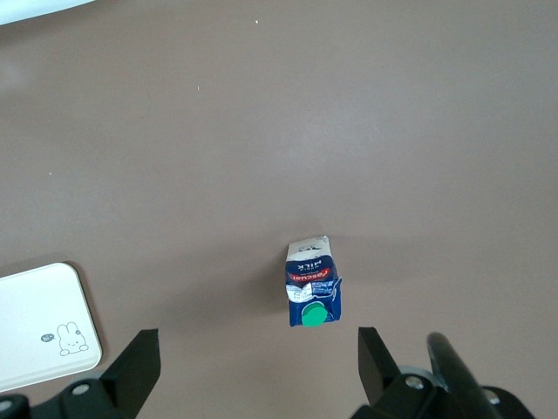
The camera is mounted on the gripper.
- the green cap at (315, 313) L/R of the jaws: right
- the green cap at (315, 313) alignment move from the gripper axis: right 5.8 cm, down 10.5 cm
